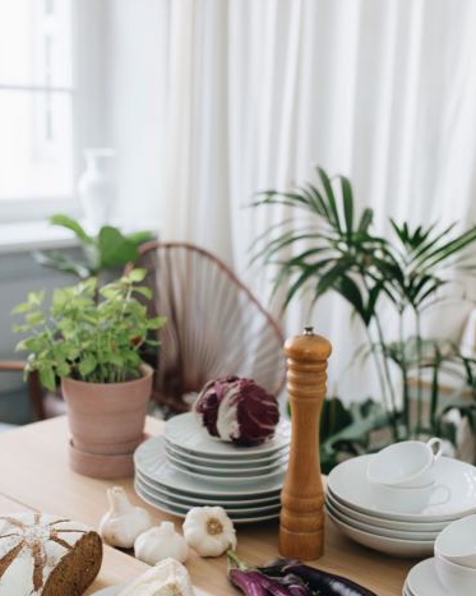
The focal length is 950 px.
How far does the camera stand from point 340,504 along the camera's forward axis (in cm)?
130

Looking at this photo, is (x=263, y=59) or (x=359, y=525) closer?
(x=359, y=525)

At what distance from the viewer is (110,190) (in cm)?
332

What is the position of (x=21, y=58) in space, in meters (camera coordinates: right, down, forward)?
(-0.78, -0.87, 3.46)

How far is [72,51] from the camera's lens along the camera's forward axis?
11.8ft

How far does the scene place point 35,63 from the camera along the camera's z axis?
138 inches

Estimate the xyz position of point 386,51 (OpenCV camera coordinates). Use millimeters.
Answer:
(436, -724, 2827)

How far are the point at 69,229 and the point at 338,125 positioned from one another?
36.0 inches

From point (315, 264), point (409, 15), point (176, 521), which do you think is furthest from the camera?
point (409, 15)

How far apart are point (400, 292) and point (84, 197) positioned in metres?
1.47

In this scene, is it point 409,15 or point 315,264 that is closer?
point 315,264

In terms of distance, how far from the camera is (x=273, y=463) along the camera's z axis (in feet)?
4.59

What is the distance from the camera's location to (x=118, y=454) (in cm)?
156

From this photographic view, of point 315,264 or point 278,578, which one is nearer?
point 278,578

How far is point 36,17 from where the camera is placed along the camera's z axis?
3488 millimetres

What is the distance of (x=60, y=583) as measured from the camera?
41.6 inches

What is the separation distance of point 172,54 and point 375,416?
5.18 ft

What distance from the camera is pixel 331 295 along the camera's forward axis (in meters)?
3.05

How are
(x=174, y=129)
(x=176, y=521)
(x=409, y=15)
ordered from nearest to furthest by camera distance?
(x=176, y=521) → (x=409, y=15) → (x=174, y=129)

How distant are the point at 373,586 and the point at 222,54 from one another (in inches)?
95.1

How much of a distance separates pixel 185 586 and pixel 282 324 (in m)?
2.14

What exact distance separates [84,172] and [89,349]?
226 cm

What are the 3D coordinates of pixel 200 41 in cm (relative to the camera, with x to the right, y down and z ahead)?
(-13, -88, 331)
